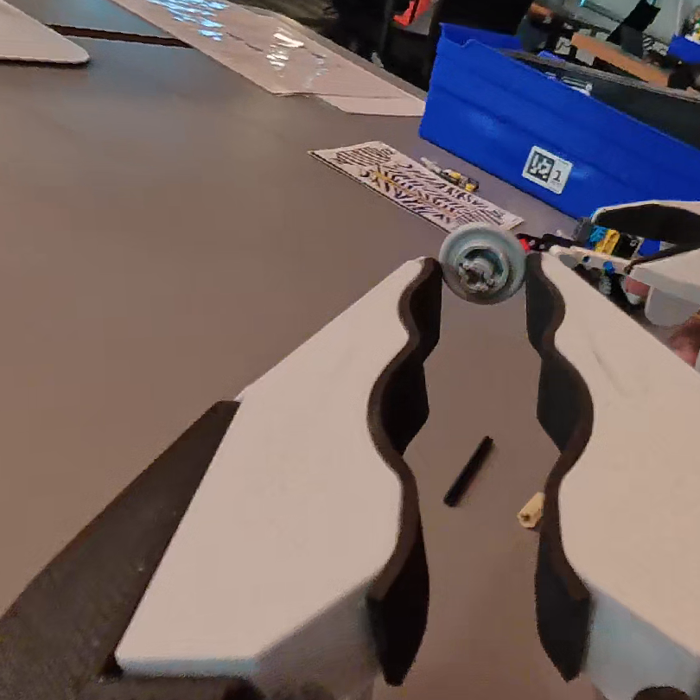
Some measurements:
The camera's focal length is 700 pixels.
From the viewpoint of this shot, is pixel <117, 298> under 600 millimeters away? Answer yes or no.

Yes

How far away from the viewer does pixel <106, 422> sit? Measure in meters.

~0.247 meters

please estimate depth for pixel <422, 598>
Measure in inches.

~7.4 inches

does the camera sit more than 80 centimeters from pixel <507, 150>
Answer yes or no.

No

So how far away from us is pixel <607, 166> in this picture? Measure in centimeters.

~56.9 centimeters

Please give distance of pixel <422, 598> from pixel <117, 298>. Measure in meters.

~0.184 meters

